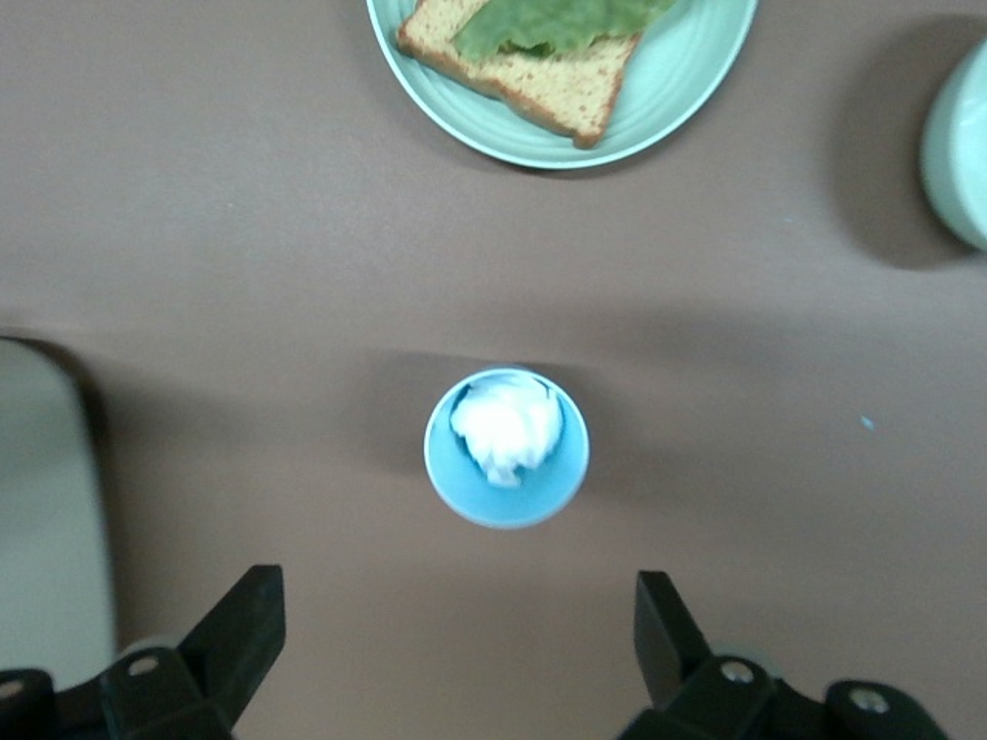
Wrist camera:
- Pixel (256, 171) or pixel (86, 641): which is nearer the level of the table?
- It's pixel (256, 171).
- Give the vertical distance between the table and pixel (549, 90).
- It's 2.5 centimeters up.
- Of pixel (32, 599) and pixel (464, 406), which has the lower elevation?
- Pixel (464, 406) is lower.
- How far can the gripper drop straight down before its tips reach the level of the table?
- I'd estimate 20.2 centimeters.
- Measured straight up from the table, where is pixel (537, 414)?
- It's 4.6 centimeters up.
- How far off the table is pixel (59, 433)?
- Its height is 3.9 centimeters.
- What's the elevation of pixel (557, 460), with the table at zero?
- Its height is 5.2 centimeters.
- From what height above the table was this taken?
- The camera is at 35.2 centimeters.
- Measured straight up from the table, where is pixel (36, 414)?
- It's 4.8 centimeters up.
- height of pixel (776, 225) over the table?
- It's 0.0 centimeters up.
